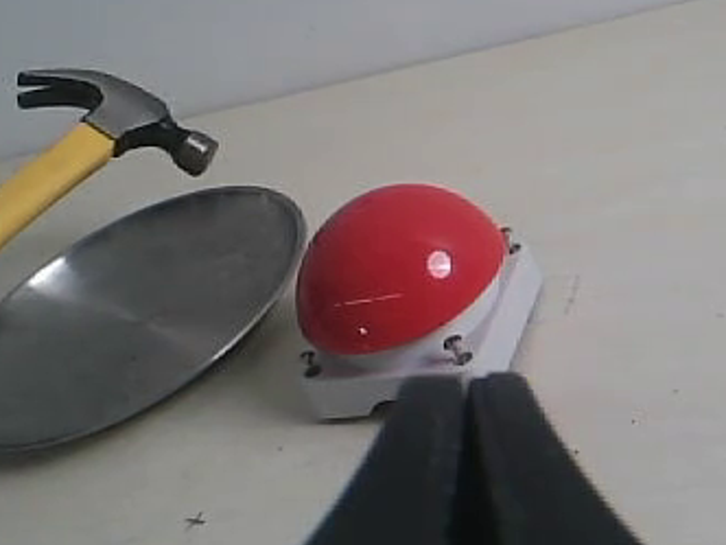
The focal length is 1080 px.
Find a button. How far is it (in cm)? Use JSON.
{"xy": [396, 265], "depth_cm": 42.5}
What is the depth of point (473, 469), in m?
0.10
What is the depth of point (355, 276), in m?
0.43
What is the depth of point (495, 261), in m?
0.44
